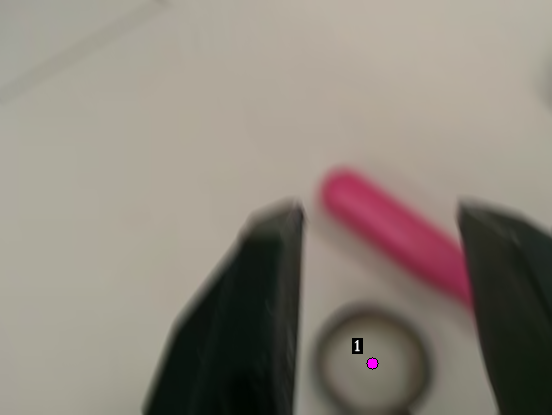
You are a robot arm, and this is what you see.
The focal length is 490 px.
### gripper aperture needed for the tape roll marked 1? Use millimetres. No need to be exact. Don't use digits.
forty-one millimetres

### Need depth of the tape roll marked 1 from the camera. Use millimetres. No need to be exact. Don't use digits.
one hundred eighty-one millimetres

